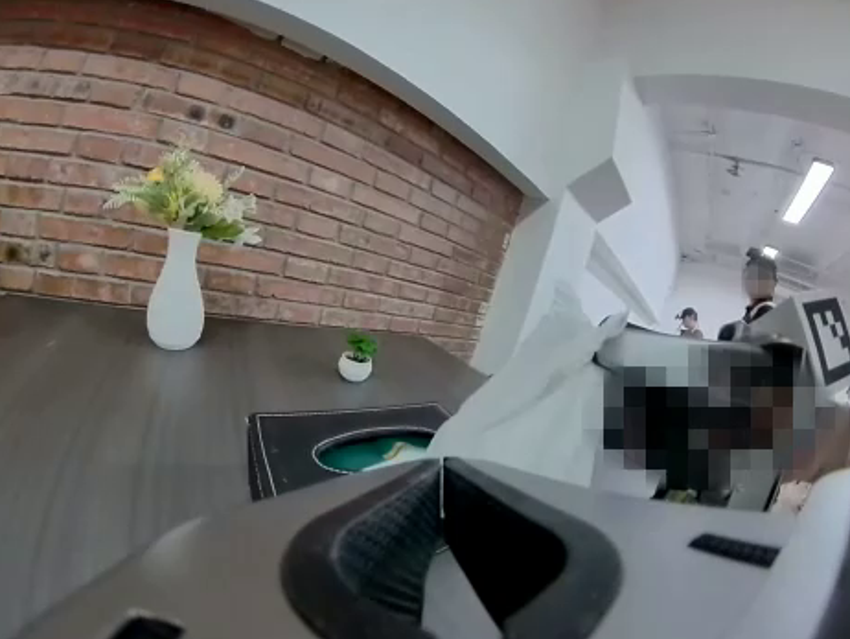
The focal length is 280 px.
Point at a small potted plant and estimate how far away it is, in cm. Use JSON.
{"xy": [356, 365], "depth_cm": 50.0}
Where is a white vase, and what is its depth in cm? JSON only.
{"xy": [181, 297], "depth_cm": 37.0}
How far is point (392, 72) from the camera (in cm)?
51.5
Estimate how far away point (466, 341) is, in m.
1.20
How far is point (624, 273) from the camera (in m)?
2.02
